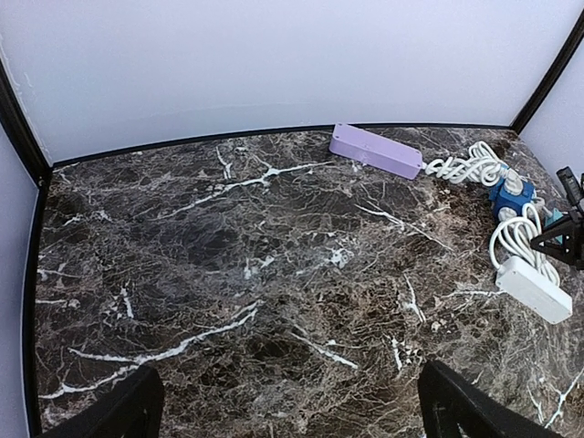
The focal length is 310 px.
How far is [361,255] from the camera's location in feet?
1.32

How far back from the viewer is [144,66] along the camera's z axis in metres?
0.38

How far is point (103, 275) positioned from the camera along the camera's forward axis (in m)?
0.34

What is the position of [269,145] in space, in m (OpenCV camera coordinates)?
(-0.023, -0.121, 0.497)

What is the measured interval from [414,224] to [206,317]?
0.33m

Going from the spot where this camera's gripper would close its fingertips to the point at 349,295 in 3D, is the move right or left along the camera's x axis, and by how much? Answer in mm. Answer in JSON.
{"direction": "right", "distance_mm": 78}

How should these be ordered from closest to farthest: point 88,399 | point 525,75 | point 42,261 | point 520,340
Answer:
point 88,399
point 42,261
point 520,340
point 525,75

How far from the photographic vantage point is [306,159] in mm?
491

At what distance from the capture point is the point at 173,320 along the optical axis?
321 millimetres

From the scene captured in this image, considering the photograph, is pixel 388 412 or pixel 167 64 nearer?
pixel 388 412

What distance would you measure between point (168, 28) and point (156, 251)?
29.2 cm

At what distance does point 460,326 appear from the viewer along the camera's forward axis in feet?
1.19

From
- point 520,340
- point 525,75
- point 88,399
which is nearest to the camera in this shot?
point 88,399

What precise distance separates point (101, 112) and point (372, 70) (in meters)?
0.46

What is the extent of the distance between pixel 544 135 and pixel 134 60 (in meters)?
1.02

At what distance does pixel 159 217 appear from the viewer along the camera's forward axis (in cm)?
39.3

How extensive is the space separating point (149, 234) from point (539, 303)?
1.923 ft

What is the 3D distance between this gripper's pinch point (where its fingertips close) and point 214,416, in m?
0.24

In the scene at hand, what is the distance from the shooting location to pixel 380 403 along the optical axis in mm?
296

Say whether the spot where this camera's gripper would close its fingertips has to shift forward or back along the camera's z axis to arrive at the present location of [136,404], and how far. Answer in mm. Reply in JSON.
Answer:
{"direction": "back", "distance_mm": 19}

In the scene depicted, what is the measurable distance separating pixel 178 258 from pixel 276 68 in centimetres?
31.4

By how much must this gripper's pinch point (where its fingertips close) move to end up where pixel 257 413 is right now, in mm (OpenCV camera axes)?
(-29, 144, 186)

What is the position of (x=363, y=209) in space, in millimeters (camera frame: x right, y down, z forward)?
(116, -16, 449)

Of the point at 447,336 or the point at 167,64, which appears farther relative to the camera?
the point at 167,64

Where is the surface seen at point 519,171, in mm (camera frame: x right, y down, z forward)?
(563, -118, 596)

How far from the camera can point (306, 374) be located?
309 millimetres

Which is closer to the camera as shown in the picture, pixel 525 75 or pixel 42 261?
pixel 42 261
